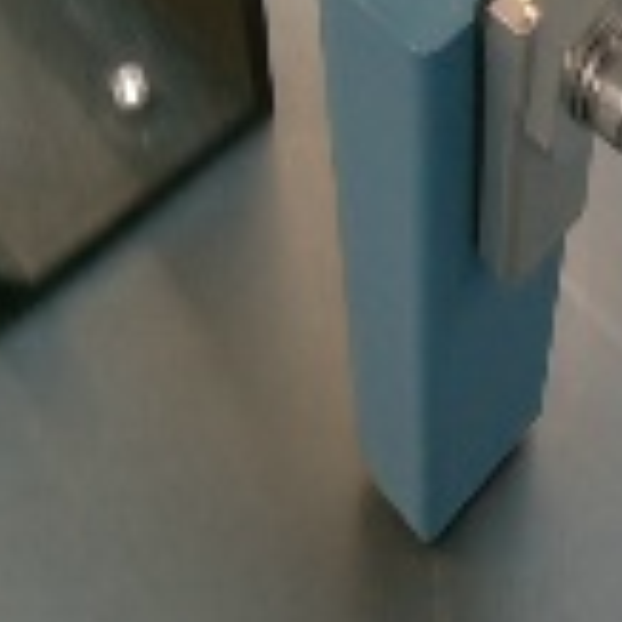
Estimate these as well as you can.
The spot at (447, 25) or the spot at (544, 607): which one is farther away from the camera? The spot at (544, 607)
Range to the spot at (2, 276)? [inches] Roughly 8.8 inches
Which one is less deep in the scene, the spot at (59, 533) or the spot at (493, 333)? The spot at (493, 333)
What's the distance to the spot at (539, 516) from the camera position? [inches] Roughly 7.7 inches
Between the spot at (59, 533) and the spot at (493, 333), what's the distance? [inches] Roughly 4.0 inches
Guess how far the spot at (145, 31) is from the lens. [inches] Roughly 10.6 inches
